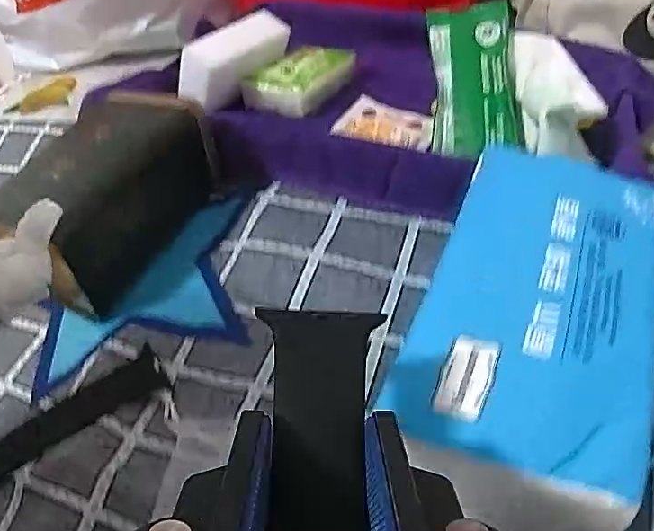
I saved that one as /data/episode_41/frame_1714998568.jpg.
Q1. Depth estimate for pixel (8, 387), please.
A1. 23.9 cm from the camera.

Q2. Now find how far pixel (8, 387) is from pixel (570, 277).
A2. Roughly 25.8 cm in a straight line.

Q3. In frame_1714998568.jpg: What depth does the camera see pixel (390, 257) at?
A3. Pixel (390, 257) sits about 28.0 cm away.

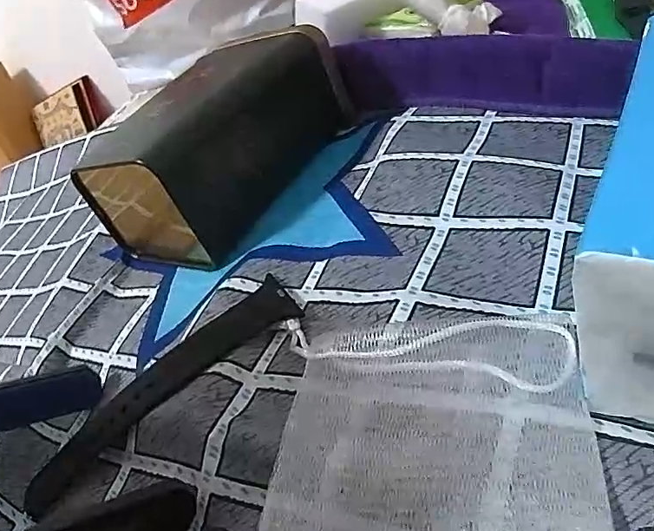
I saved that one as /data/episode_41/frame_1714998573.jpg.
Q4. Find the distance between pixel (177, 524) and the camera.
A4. That's 13.8 cm.

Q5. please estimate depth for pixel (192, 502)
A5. Estimated at 14.1 cm.

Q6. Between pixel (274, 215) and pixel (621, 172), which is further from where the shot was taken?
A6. It's pixel (274, 215).

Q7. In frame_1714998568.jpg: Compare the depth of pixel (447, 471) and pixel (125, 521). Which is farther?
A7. Pixel (125, 521) is farther.

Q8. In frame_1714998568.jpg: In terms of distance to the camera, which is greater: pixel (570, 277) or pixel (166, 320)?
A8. Pixel (166, 320).

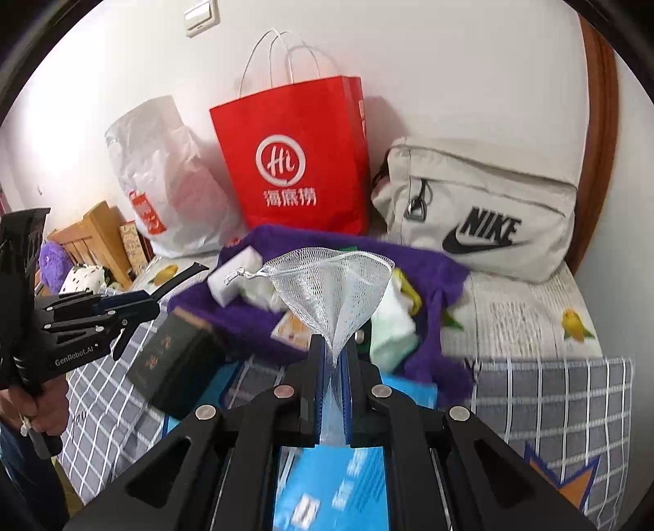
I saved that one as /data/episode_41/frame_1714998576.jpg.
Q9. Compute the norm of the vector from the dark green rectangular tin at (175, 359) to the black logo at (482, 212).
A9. Around 42.1 cm, point to point.

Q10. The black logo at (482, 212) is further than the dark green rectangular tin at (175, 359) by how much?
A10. Looks like 6.9 cm.

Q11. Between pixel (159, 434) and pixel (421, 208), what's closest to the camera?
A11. Pixel (159, 434).

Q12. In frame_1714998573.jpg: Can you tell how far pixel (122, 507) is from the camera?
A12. Depth: 12.7 cm.

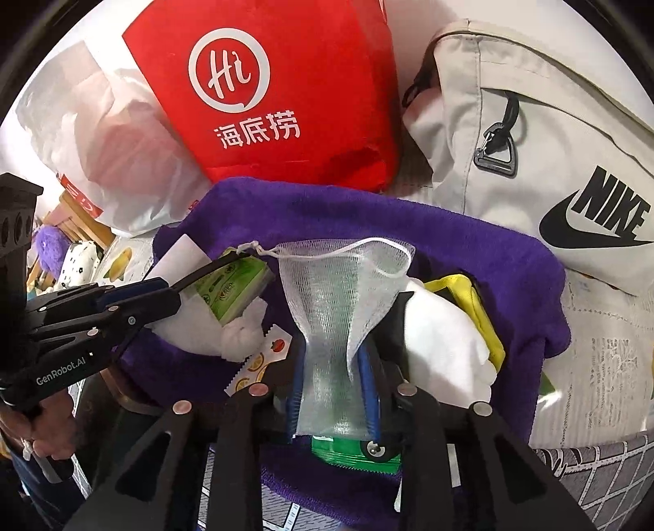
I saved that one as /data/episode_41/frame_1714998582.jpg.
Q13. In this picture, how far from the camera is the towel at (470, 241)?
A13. 16.5 cm from the camera.

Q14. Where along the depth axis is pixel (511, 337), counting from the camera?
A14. That's 12.6 cm.

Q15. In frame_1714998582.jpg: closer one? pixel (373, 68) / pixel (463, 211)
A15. Looks like pixel (373, 68).

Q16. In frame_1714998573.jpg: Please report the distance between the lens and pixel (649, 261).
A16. Roughly 8.2 cm from the viewpoint.

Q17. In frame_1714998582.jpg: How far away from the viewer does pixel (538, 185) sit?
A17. Depth: 12.1 cm.

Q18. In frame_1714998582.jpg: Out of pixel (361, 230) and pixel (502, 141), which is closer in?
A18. pixel (502, 141)

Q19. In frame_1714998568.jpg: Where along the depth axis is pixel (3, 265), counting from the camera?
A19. 17.5 cm or so.

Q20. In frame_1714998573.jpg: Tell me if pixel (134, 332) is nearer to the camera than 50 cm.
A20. yes

